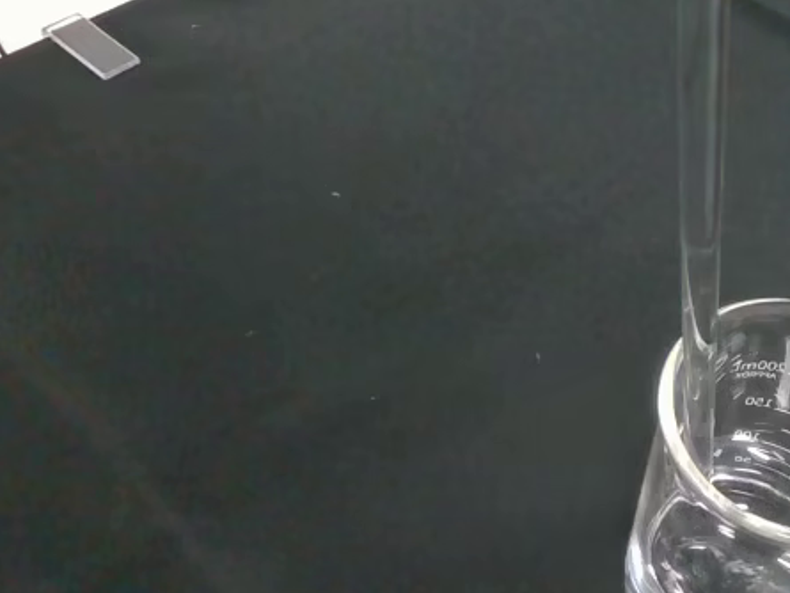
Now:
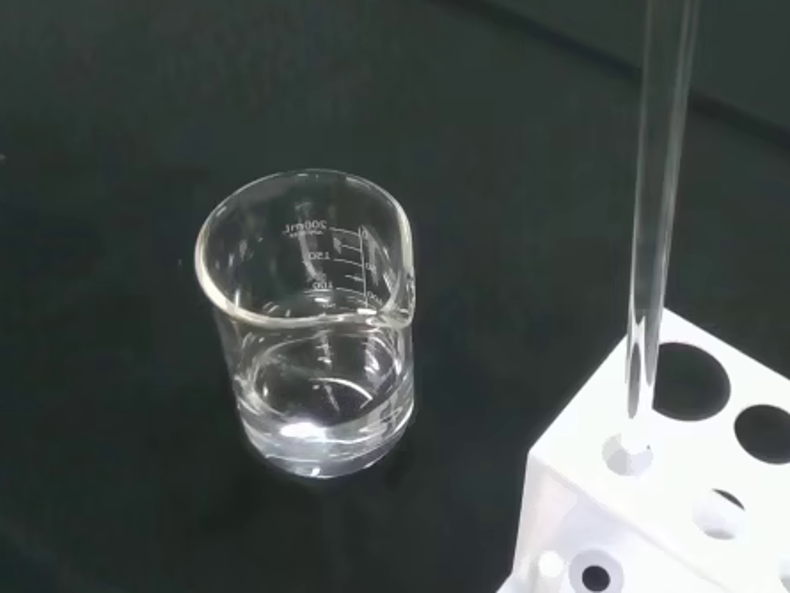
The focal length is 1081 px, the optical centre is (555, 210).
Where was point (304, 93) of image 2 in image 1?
[669, 157]
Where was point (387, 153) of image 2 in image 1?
[773, 247]
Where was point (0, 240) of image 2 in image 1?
[331, 296]
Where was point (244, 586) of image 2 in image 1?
out of view
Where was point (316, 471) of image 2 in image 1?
out of view
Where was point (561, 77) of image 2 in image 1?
out of view
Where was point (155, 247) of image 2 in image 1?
[504, 331]
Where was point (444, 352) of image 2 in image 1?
out of view
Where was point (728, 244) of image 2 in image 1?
out of view
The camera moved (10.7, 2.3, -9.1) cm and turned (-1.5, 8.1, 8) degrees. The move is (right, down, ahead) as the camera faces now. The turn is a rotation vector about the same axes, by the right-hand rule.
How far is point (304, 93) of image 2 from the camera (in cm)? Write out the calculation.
In image 1: (669, 157)
Lens distortion: small
With the camera's turn undone = (669, 157) rotated by (1.5, -8.1, -8) degrees = (506, 124)
Shift in x = 506 - 304 = 202 px
Pixels from centre = 506 - 555 = -49 px
Depth = (focal length * move right - pixels from centre * move ahead) / shift = (1081 * 10.7 - (-49) * (-9.1)) / 202 = (11566.7 - 445.9) / 202 = 11120.8 / 202 = 55.1 cm
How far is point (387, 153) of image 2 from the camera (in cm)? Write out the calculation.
In image 1: (773, 247)
Lens distortion: small
With the camera's turn undone = (773, 247) rotated by (1.5, -8.1, -8) degrees = (619, 199)
Shift in x = 619 - 387 = 232 px
Pixels from centre = 619 - 555 = 64 px
Depth = (focal length * move right - pixels from centre * move ahead) / shift = (1081 * 10.7 - 64 * (-9.1)) / 232 = (11566.7 - (-582.4)) / 232 = 12149.1 / 232 = 52.4 cm
